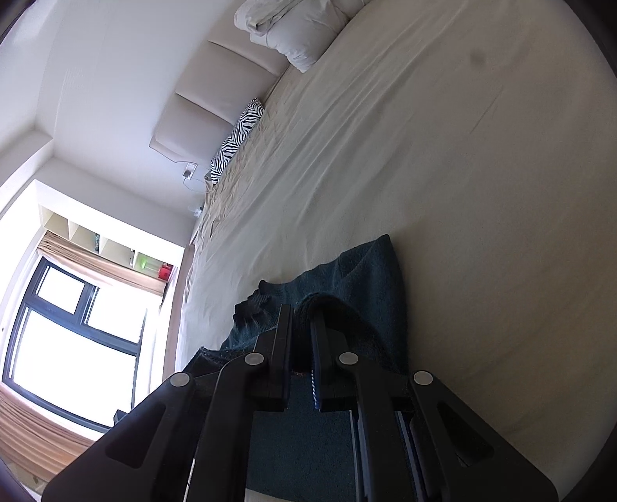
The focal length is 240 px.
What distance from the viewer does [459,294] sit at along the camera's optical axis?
0.569 ft

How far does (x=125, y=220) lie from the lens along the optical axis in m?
1.93

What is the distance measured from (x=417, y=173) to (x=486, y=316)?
17.3cm

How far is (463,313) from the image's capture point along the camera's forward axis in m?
0.16

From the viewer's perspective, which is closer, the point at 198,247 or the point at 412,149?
the point at 412,149

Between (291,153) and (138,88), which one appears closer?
(291,153)

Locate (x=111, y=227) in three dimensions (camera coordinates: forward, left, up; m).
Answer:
(1.920, 2.056, 0.251)

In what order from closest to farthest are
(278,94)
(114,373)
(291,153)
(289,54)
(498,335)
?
(498,335) → (291,153) → (289,54) → (278,94) → (114,373)

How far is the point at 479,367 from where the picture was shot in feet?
0.44

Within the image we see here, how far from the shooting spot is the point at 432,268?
0.20 m

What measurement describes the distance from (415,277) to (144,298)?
316.7 cm

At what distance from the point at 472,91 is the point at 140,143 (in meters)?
2.45

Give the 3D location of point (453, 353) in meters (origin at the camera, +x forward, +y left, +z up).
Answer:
(0.157, -0.118, -0.082)

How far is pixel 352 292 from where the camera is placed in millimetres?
241

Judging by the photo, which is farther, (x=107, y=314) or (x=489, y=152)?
(x=107, y=314)

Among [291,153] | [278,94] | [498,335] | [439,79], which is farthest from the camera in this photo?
[278,94]

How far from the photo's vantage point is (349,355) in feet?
0.26

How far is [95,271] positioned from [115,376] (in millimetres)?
1291

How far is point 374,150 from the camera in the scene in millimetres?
311

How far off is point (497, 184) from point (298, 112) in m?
0.67

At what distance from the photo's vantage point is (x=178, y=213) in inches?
93.63

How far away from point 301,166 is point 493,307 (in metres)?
0.44

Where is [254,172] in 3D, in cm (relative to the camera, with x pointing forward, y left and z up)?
(82.4, 19.2, 28.2)
